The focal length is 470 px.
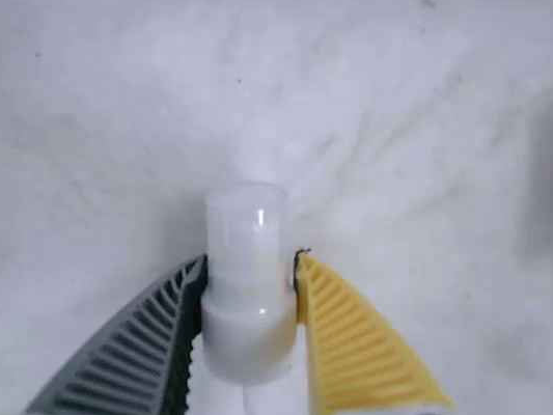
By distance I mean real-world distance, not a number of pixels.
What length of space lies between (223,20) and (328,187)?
0.171 feet

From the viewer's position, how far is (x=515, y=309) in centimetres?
14.7

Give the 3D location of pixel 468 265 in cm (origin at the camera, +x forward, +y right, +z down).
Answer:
(14.1, 5.7, 1.7)

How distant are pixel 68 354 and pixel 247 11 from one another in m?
0.108

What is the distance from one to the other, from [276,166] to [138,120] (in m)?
0.039

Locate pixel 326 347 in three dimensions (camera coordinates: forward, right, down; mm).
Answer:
(97, 10, 28)

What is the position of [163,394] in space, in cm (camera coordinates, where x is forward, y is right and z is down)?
(8.2, -2.0, 3.3)

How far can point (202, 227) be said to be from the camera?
13.0 cm

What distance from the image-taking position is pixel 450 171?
0.133 meters

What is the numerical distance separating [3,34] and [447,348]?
152 millimetres

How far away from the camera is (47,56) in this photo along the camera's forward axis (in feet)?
0.377

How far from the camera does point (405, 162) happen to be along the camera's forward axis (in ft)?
0.431

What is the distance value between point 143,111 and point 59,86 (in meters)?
0.022

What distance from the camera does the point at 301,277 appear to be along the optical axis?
119mm

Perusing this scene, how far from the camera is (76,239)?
12.8 centimetres

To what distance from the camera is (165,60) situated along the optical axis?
0.387ft

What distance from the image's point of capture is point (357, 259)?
0.138 m

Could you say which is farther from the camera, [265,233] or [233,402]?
[233,402]

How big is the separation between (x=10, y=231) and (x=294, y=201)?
78mm
